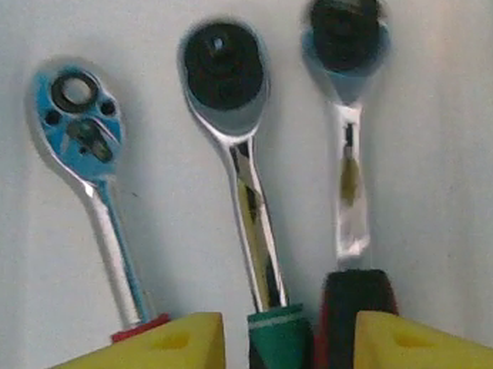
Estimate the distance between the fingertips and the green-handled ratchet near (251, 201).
About 77 mm.
